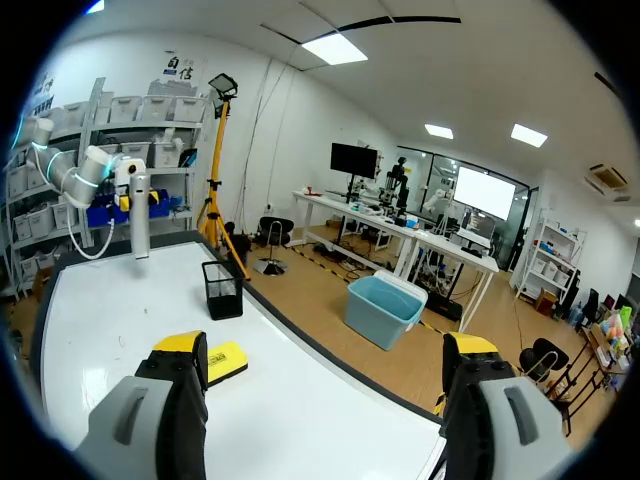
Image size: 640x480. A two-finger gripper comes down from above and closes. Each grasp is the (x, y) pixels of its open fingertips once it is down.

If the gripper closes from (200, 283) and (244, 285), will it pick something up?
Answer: Yes

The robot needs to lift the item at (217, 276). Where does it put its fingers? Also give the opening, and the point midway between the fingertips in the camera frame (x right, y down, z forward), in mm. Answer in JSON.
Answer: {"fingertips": [[200, 284], [244, 283]], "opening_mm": 90, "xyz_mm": [-199, 77, 372]}

